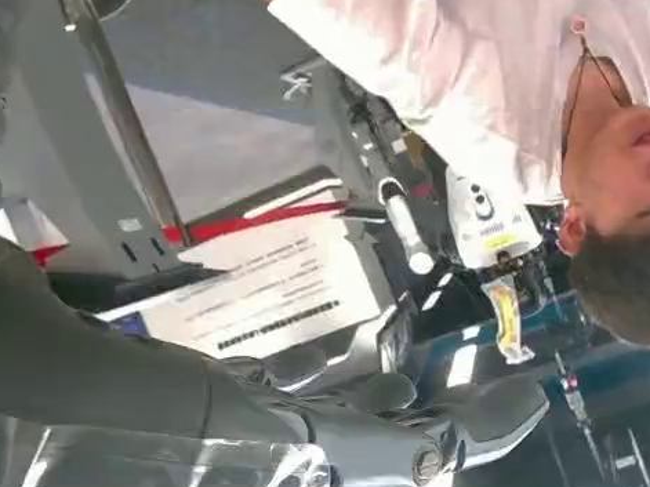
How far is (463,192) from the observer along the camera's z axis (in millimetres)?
2001

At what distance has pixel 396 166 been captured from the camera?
2214 millimetres

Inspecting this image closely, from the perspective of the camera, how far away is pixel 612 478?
192.3 cm

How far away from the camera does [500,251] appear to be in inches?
80.09

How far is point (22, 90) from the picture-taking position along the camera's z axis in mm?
1314

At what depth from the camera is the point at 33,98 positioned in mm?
1318

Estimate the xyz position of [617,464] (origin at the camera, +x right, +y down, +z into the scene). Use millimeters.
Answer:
(994, 753, 1914)

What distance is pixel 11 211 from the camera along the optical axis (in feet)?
11.999

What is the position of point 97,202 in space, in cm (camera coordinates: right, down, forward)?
(-47.5, -8.8, 133.0)

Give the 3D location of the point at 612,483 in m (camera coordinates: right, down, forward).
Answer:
(0.979, 0.823, 1.924)

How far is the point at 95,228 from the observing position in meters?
1.295

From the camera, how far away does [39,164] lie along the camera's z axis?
4.356 ft
